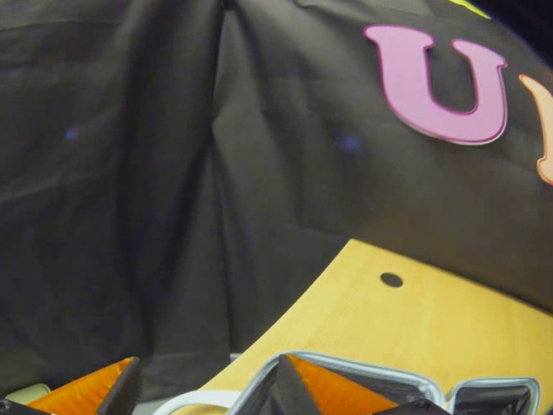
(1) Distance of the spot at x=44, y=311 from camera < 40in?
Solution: yes
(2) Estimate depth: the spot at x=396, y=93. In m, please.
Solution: Maybe 0.480m.
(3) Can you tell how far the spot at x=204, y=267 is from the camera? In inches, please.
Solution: Looks like 29.7in.
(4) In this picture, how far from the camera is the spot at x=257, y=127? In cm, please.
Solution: Somewhere near 67.1cm.
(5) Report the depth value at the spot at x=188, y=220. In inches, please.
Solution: Roughly 28.2in from the viewpoint.
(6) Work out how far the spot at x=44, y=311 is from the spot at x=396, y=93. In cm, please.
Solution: That's roughly 95.5cm.
